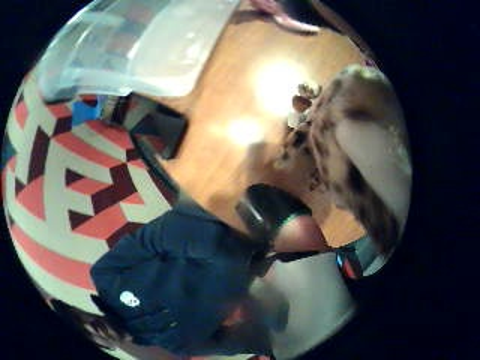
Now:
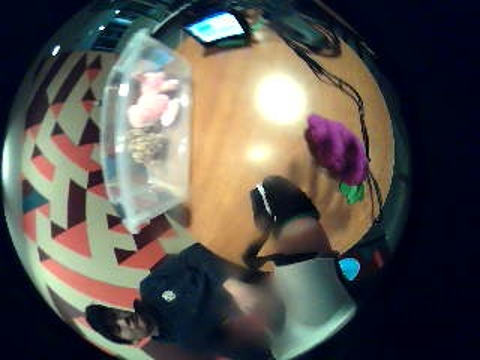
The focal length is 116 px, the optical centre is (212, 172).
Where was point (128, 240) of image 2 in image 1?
[84, 202]
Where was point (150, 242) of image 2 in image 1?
[110, 206]
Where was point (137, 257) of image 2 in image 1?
[93, 223]
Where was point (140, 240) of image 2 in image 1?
[98, 203]
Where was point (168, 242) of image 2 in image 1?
[131, 208]
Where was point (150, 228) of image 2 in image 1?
[112, 190]
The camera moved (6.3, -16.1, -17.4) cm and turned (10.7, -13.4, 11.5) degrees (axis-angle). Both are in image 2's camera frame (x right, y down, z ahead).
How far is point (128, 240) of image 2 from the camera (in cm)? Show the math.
Match in image 1: (84, 202)
Lens distortion: too large to triangulate
Depth by eye ≈ 105.6 cm
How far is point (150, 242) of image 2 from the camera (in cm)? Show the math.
Match in image 1: (110, 206)
Lens distortion: too large to triangulate
Depth by eye ≈ 117.1 cm
